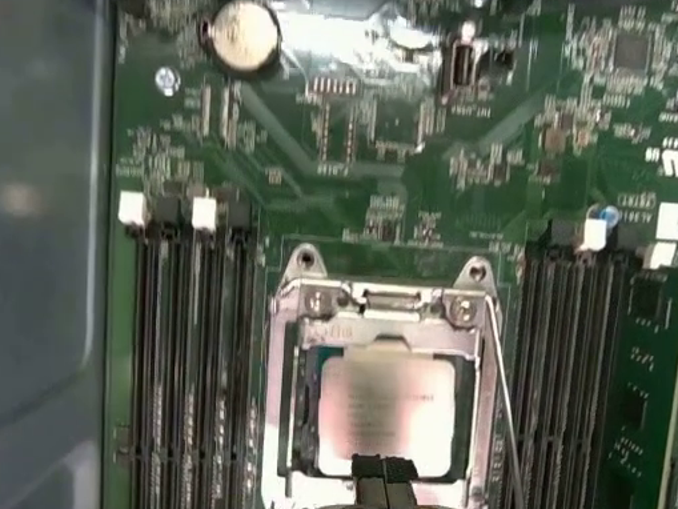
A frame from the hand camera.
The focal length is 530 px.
- From the camera, how far is the point at [344, 488]?
- 0.170 m.
- The motherboard socket located at [280, 391] — depth?
- 0.172 m.
- What's the range from the camera to the cpu located at [386, 404]?
- 0.168 m.
- How far into the scene is the point at [486, 260], counting from the camera?
- 0.173 m.
- Please tell me the depth of the point at [580, 39] as seen from the camera.
- 0.171 m.
- Let me know the depth of the point at [362, 375].
- 0.168 m.
